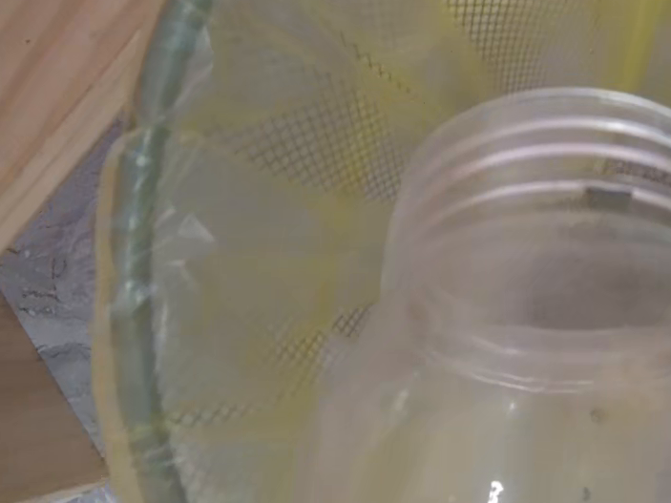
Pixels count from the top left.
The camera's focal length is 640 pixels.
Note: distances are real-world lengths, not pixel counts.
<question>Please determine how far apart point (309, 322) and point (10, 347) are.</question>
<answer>The distance is about 0.446 m.</answer>
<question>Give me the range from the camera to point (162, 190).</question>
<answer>That's 0.162 m.</answer>
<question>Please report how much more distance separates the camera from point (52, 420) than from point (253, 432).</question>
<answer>My estimate is 0.386 m.</answer>
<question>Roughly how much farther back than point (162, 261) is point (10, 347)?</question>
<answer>Approximately 0.416 m.</answer>
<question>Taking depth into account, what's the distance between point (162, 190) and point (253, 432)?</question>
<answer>Close to 0.054 m.</answer>
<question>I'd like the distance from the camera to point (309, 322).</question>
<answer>I'd estimate 0.192 m.</answer>
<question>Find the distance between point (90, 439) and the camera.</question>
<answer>0.558 m or so.</answer>
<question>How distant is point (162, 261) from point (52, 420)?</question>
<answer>They're about 0.438 m apart.</answer>
